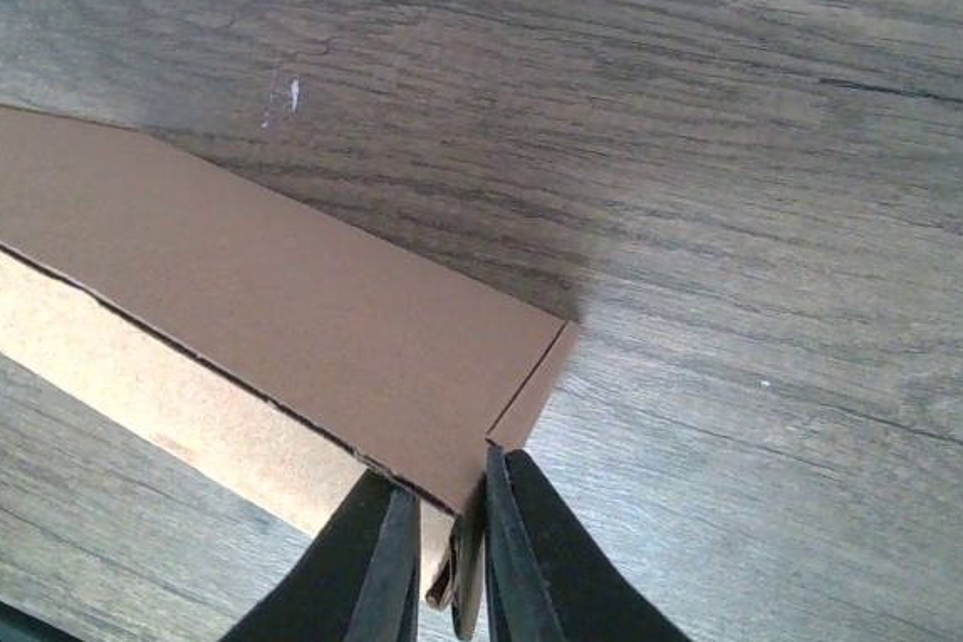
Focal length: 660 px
Prompt: For a straight-on approach to the box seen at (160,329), what lateral and vertical repositioning does the gripper need first?
Response: Left: 2.1 inches, then up: 0.4 inches.

Prompt: how far ahead along the gripper direction is the box
Response: Approx. 1.1 inches.

